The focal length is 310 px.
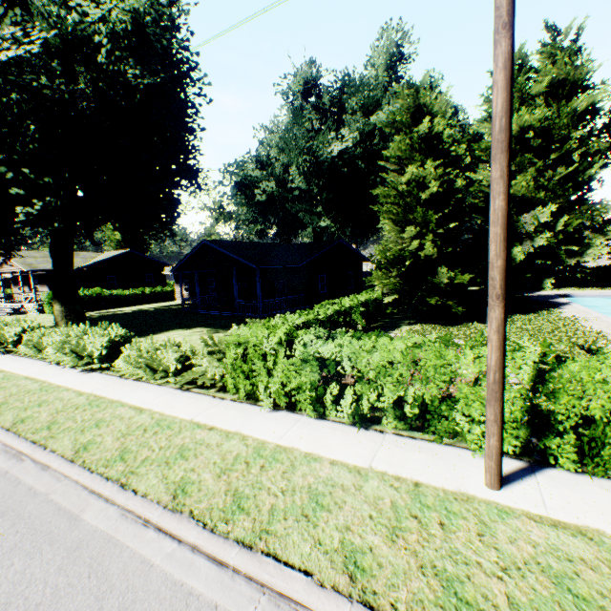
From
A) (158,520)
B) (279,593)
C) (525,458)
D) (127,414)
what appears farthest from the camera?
(127,414)

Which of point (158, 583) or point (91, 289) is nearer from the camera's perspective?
point (158, 583)

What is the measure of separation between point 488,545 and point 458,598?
0.78 meters

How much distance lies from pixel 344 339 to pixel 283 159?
32.8 metres

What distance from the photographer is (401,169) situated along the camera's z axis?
16.4m

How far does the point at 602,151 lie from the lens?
28531 mm

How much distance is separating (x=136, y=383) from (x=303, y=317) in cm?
541

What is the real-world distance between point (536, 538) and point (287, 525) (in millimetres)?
2841

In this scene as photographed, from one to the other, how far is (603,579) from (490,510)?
1.06 metres

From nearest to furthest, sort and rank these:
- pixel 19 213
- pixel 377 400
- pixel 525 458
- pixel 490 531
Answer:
pixel 490 531, pixel 525 458, pixel 377 400, pixel 19 213

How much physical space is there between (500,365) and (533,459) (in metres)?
2.10

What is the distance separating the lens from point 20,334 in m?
14.0

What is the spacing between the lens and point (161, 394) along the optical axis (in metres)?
8.20

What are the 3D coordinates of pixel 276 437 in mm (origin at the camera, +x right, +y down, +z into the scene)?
(-554, 2514, 5809)

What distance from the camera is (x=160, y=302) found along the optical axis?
126 ft

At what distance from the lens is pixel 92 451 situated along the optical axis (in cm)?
566

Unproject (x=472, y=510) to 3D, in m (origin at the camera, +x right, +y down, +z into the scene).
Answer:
(2.12, 2.60, 3.88)

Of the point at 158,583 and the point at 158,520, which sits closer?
the point at 158,583

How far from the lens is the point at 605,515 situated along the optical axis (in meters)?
3.72

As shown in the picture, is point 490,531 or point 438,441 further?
point 438,441

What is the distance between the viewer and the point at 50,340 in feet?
42.2

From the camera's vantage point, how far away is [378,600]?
2889 millimetres

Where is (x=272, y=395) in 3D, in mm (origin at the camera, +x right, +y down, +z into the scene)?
(-743, 2035, 6891)
